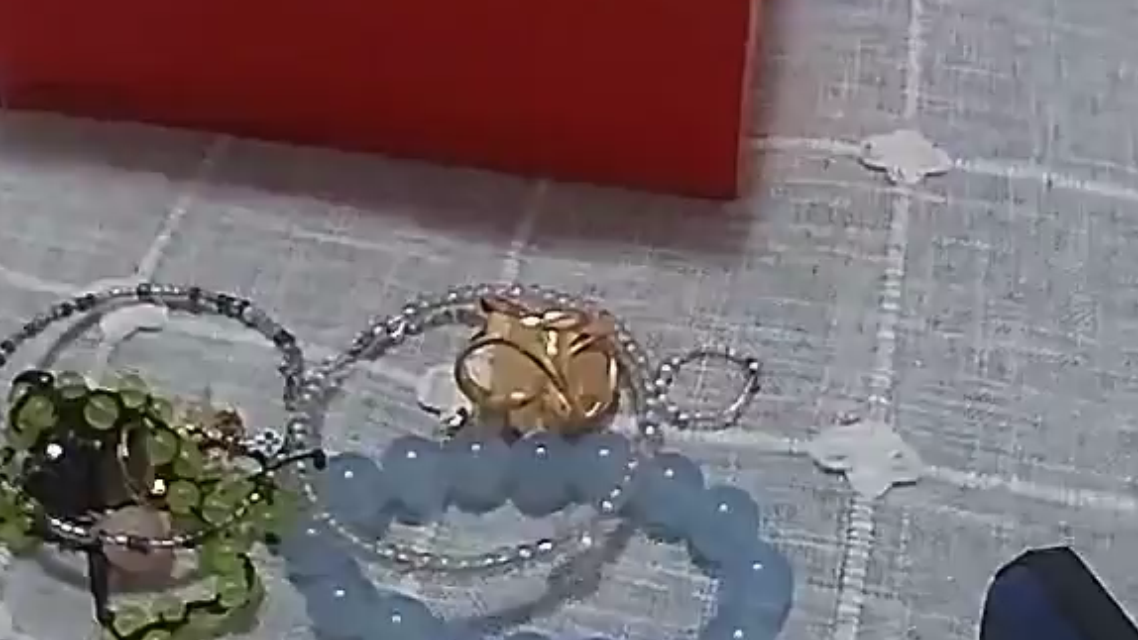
the gold ornament @ column 542, row 371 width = 3.4 cm.
distance between the gold ornament @ column 542, row 371 and the red box @ column 363, row 40 = 7.1 cm.
